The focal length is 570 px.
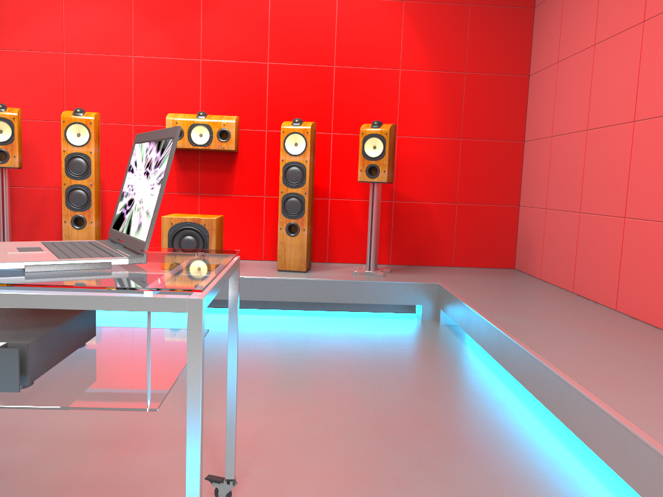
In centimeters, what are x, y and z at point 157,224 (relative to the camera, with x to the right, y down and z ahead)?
(-134, -19, 441)

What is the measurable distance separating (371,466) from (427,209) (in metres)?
2.94

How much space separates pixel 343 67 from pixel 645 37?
2097mm

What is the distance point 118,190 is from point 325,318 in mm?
1927

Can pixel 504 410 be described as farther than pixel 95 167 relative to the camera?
No

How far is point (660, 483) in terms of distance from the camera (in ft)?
4.61

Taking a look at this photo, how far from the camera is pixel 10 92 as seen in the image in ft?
13.9

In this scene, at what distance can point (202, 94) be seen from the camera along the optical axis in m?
4.31

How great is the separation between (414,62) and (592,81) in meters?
1.37

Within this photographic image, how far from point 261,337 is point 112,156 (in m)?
2.07

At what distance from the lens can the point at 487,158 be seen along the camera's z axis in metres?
4.47

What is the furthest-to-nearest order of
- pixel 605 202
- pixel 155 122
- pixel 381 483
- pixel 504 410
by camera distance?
1. pixel 155 122
2. pixel 605 202
3. pixel 504 410
4. pixel 381 483

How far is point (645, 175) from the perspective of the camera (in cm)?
286

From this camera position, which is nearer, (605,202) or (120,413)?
(120,413)

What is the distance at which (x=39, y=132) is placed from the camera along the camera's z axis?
169 inches

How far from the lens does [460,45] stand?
4.36 m

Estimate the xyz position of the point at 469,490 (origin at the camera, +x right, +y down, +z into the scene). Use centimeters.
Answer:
(40, 70, 167)

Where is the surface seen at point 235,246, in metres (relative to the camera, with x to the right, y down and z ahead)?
(-0.75, -0.02, 4.45)

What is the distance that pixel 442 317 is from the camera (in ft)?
12.1

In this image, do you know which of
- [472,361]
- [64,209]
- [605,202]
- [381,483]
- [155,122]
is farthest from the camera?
[155,122]

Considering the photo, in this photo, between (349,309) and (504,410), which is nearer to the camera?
(504,410)

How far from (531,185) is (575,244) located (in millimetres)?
855

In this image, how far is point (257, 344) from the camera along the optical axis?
3067 mm
